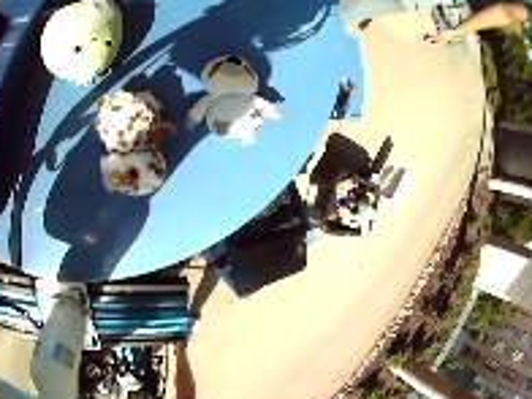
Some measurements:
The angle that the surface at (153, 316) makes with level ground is 1 degree.
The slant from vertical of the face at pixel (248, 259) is 89 degrees.
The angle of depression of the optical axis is 59 degrees.
